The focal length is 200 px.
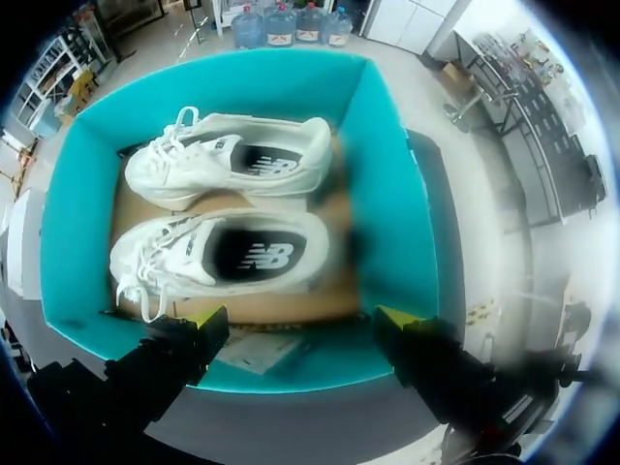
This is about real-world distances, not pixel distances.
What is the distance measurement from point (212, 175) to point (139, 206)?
7.11 inches

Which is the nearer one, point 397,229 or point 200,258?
point 200,258

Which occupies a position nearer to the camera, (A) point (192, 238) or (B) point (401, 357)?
(B) point (401, 357)

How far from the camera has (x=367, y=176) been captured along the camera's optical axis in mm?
211

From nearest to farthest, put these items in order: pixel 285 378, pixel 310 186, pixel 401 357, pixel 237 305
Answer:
pixel 401 357 → pixel 285 378 → pixel 310 186 → pixel 237 305

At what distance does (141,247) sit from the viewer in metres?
0.17

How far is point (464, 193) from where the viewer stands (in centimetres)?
120.5

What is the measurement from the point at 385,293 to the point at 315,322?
101 millimetres

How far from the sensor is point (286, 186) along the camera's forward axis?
0.19m

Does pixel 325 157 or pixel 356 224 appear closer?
pixel 325 157

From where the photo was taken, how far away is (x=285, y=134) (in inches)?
7.95

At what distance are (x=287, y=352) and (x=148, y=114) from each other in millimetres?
325

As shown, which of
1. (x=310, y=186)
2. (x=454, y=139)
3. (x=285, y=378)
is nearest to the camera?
(x=285, y=378)

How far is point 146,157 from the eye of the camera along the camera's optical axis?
193mm

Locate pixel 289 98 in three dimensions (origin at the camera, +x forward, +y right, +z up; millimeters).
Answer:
(211, -18, 169)

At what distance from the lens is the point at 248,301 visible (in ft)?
0.79

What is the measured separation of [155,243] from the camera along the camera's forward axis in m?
0.17

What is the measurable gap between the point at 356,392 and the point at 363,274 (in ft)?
0.64

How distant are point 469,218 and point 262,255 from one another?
163.1 centimetres

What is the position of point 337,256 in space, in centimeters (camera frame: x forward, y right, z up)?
(26.1, 4.4, -2.7)

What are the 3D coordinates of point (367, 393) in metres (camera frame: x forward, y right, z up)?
(0.239, 0.101, -0.250)

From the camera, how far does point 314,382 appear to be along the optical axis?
0.335 ft

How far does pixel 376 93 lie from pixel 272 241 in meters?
0.19
